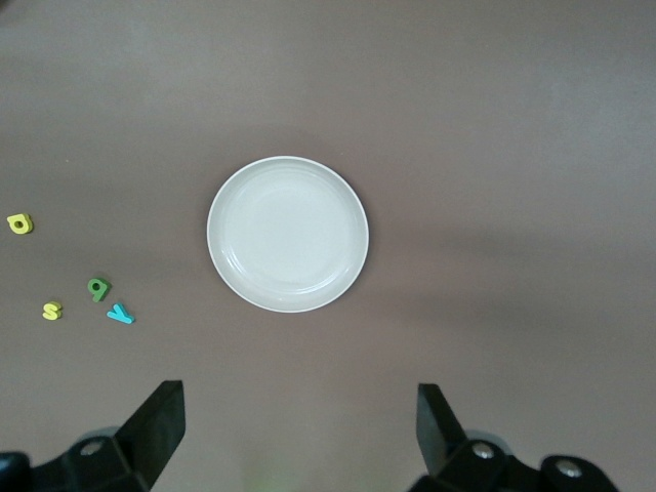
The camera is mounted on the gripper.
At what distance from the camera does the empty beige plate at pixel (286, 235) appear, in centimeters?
approximately 50.6 cm
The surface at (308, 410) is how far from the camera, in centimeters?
approximately 58.4 cm
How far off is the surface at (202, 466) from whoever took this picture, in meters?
approximately 0.620 m
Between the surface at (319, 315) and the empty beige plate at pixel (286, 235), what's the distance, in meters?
approximately 0.120 m
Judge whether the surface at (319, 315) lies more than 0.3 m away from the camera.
yes
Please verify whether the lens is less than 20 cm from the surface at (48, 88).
no
